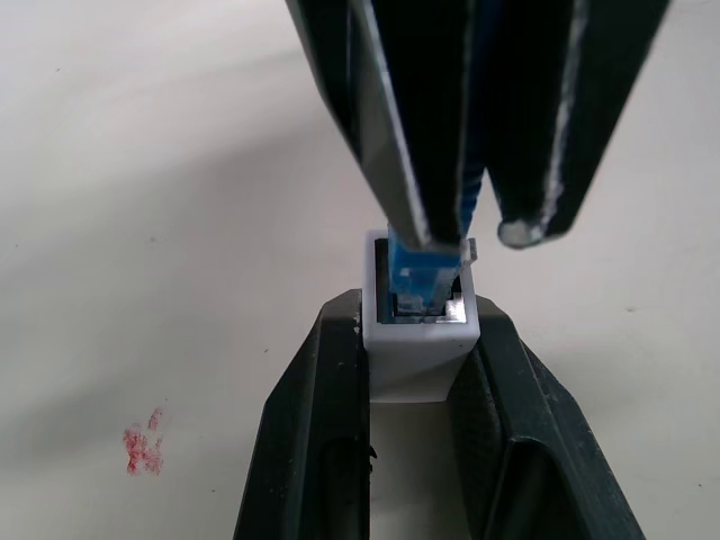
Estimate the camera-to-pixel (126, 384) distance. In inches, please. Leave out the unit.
3.7

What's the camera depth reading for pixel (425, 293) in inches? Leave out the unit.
2.5

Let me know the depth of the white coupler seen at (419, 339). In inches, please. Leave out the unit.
2.7

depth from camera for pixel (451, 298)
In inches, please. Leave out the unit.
2.8

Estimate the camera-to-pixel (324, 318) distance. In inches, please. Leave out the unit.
2.9

